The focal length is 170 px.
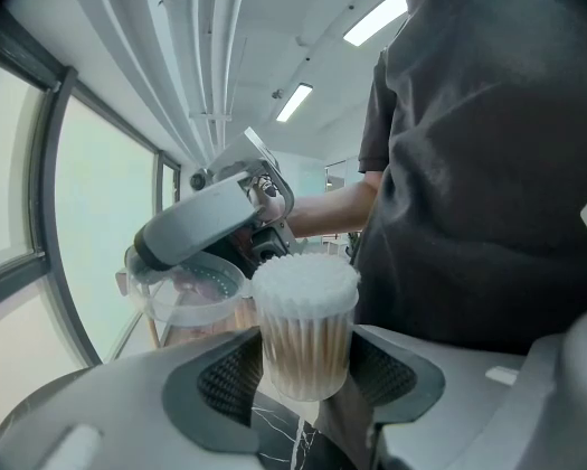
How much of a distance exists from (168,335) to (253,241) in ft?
5.613

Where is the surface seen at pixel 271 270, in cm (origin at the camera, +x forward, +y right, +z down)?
(9.7, -1.3, 2.1)

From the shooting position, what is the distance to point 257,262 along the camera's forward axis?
178 mm

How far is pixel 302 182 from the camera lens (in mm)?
4506

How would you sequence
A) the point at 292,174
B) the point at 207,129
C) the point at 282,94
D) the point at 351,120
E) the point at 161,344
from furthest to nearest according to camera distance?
the point at 292,174
the point at 351,120
the point at 282,94
the point at 207,129
the point at 161,344

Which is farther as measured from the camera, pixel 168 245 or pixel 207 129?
pixel 207 129

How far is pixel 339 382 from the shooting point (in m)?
0.089

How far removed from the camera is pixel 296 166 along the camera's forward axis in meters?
4.373

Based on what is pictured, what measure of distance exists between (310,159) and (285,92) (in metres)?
2.120

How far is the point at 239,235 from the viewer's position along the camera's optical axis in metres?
0.175

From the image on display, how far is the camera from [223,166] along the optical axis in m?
0.165

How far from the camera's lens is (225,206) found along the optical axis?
9.8 cm

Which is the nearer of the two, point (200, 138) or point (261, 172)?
point (261, 172)

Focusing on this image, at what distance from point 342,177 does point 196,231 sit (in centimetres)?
445.9

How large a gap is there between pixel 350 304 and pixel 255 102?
4.173 m

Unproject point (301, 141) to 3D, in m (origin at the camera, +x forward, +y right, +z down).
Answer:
(4.295, 0.187, -2.551)

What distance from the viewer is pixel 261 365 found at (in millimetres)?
94

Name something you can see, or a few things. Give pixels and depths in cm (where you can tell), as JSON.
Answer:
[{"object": "container", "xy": [304, 331], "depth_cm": 7.7}, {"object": "clear lid", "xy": [186, 291]}]
